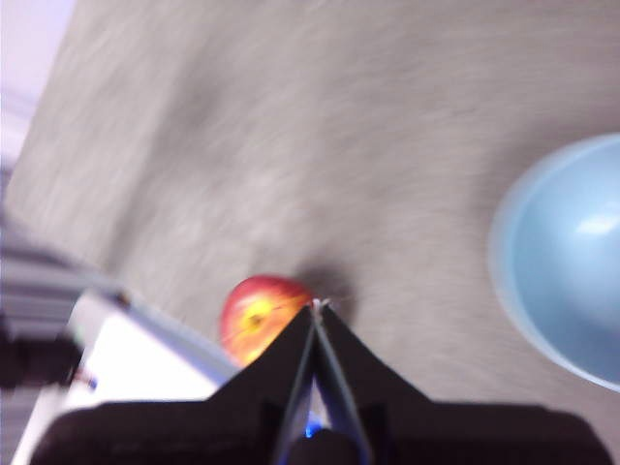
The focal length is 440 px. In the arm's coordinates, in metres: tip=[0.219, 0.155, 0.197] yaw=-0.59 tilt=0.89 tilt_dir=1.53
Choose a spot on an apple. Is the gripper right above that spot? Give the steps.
Apple: pixel (263, 302)
Going straight down, the gripper lands at: (474, 358)
Offset right in the picture ≈ -0.119 m
Offset up in the picture ≈ 0.036 m
Picture right, in the arm's axes = (cos(yaw), sin(yaw)) = (cos(-0.59), sin(-0.59)) = (0.831, -0.556)
Picture up, in the arm's axes = (-sin(yaw), cos(yaw)) = (0.556, 0.831)
Move = offset right × picture right + offset up × picture up = -0.119 × (0.831, -0.556) + 0.036 × (0.556, 0.831) = (-0.079, 0.096) m
Target = tip + move = (0.219, 0.155) + (-0.079, 0.096) = (0.140, 0.251) m
Length of the move = √((-0.079)² + 0.096²) = 0.124 m
Lined up (within 0.02 m)? 0.124 ≥ 0.02, so no
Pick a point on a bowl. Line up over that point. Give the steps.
Bowl: pixel (554, 244)
Going straight down, the gripper lands at: (474, 358)
Offset right in the picture ≈ 0.058 m
Offset up in the picture ≈ 0.064 m
Picture right, in the arm's axes = (cos(yaw), sin(yaw)) = (cos(-0.59), sin(-0.59)) = (0.831, -0.556)
Picture up, in the arm's axes = (-sin(yaw), cos(yaw)) = (0.556, 0.831)
Move = offset right × picture right + offset up × picture up = 0.058 × (0.831, -0.556) + 0.064 × (0.556, 0.831) = (0.084, 0.021) m
Target = tip + move = (0.219, 0.155) + (0.084, 0.021) = (0.303, 0.176) m
Length of the move = √(0.084² + 0.021²) = 0.087 m
Already lined up (within 0.02 m)? 0.087 ≥ 0.02, so no
